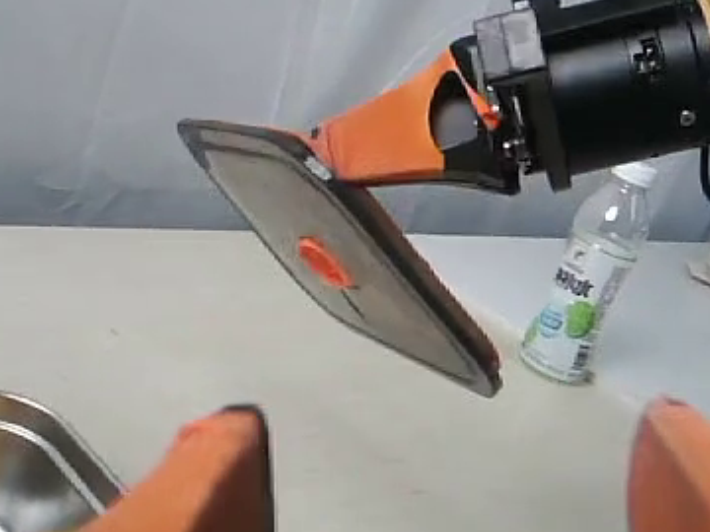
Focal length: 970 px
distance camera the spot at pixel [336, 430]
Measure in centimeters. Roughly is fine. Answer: Estimated at 69 centimeters.
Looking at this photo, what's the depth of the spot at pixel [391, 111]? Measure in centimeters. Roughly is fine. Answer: 37 centimeters from the camera.
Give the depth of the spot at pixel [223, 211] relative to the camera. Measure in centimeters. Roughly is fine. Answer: Close to 111 centimeters.
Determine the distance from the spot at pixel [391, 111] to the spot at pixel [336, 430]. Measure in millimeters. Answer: About 364 millimeters apart.
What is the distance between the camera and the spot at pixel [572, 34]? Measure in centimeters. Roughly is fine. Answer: Maybe 34 centimeters.
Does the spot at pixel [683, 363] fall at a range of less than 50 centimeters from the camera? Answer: No
